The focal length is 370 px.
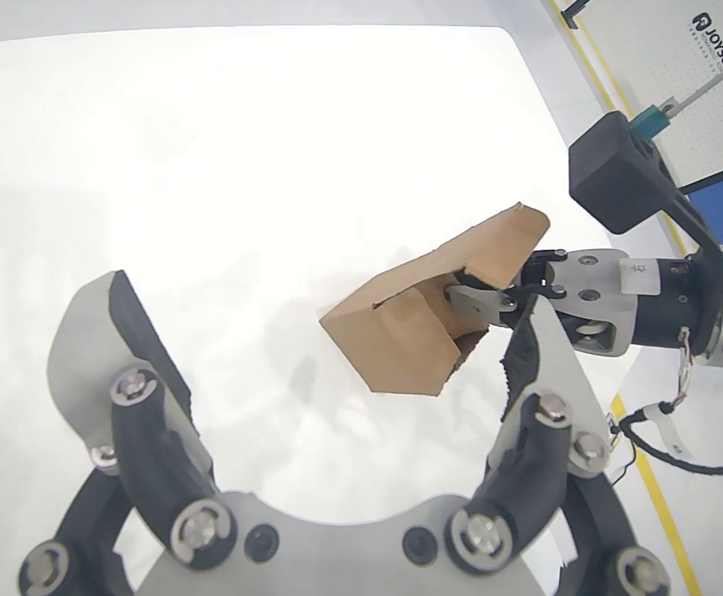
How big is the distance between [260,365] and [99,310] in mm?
205

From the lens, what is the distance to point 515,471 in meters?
0.069

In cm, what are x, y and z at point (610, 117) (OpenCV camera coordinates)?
(13.0, -9.4, 19.0)

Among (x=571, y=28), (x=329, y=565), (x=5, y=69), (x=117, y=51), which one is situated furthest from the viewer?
(x=571, y=28)

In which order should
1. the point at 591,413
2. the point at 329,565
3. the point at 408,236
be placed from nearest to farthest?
the point at 329,565
the point at 591,413
the point at 408,236

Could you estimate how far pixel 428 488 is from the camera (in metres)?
0.341

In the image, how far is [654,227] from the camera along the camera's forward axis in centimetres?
243.9

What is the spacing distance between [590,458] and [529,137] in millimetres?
611

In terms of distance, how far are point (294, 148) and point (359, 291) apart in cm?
14.4

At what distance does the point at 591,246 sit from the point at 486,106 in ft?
0.955

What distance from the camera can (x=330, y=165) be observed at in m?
0.348

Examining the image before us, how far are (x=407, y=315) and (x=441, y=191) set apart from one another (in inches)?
8.90

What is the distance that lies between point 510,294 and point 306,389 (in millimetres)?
168

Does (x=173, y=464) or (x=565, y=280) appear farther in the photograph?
(x=565, y=280)

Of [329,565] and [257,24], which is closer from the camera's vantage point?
[329,565]

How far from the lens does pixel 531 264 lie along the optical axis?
28.3 centimetres

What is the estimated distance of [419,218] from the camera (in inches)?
15.78

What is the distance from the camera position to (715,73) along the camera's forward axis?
2031 millimetres

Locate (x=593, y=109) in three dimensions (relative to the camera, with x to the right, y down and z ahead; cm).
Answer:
(150.6, -122.0, 235.1)

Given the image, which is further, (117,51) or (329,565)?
(117,51)

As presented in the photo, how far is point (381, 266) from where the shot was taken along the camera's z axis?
1.178ft

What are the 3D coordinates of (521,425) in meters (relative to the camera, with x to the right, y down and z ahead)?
(0.033, 0.026, 0.078)

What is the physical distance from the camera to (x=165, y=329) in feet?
0.798
